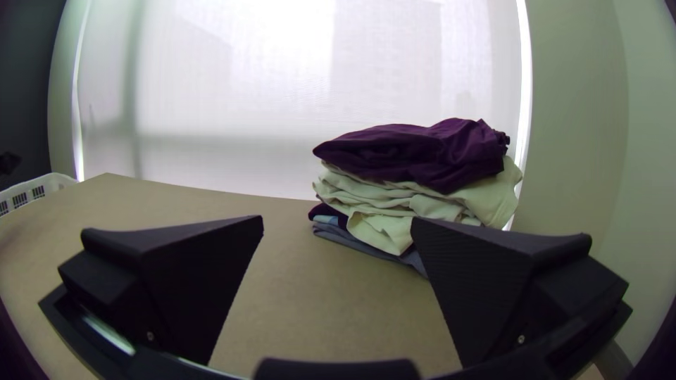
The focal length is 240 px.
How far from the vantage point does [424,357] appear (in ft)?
0.525

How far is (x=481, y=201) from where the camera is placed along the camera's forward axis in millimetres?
251

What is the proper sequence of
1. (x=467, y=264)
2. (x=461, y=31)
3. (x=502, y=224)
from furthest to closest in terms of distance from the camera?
(x=461, y=31), (x=502, y=224), (x=467, y=264)

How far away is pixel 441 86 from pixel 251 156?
55.3 cm

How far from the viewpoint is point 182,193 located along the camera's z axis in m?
0.541

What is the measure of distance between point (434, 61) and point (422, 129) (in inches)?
12.14

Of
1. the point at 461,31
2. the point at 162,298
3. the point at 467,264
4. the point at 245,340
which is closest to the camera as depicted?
the point at 162,298

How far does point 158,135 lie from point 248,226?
813 mm

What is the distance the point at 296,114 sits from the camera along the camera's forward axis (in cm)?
61.6

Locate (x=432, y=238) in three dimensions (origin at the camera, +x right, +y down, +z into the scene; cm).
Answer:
(3.7, 3.1, 8.8)

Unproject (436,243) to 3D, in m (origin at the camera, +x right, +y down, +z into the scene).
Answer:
(0.038, 0.032, 0.085)

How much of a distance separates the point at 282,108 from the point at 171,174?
461 millimetres

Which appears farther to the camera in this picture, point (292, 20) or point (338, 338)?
point (292, 20)

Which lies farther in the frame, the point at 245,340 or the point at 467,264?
the point at 245,340

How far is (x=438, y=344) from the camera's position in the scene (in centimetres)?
17.4

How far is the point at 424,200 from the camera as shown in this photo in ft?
0.988

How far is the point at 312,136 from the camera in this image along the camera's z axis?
24.59 inches

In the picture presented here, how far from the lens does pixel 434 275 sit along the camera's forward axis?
3.30 inches

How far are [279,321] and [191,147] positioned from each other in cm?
62.6

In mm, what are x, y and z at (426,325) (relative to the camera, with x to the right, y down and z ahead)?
(94, 177, 204)

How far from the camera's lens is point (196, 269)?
0.186ft

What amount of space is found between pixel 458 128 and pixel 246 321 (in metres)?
0.359

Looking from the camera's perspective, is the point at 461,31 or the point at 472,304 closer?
the point at 472,304
